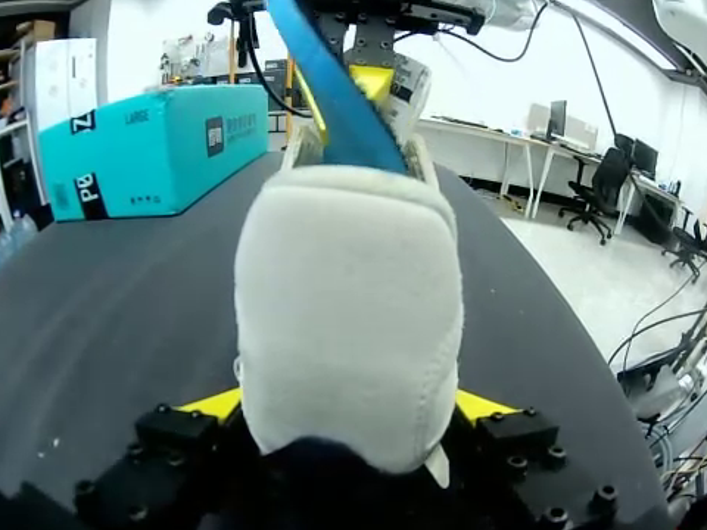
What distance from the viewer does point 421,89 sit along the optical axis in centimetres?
14.4

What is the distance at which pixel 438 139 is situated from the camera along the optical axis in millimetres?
2930

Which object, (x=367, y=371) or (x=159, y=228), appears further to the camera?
(x=159, y=228)

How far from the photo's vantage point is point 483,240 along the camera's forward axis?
323 millimetres

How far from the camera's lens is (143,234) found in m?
0.29

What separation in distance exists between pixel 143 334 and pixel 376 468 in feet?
0.58

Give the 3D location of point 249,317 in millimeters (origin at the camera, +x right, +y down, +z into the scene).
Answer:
(-21, 10, 59)

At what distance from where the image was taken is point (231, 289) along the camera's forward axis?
0.22 metres

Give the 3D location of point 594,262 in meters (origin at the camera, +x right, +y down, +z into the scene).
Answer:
(1.910, -0.047, 1.917)

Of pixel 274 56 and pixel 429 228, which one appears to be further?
pixel 274 56

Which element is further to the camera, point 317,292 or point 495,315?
point 495,315

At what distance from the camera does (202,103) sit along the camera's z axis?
34.1cm

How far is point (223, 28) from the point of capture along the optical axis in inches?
89.56

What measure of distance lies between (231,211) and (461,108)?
3055 millimetres

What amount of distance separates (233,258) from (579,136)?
3827mm

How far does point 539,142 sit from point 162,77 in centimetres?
395.2

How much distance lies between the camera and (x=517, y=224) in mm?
2334

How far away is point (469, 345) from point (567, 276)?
2.01m

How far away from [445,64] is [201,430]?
10.783 ft

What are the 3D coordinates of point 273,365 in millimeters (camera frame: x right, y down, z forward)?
(-17, 21, 61)

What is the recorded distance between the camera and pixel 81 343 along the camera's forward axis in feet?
0.49

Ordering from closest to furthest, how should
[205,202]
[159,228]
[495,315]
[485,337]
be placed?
[485,337]
[495,315]
[159,228]
[205,202]

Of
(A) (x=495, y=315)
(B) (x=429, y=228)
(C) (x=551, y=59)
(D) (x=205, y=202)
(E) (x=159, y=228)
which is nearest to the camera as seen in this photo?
(B) (x=429, y=228)
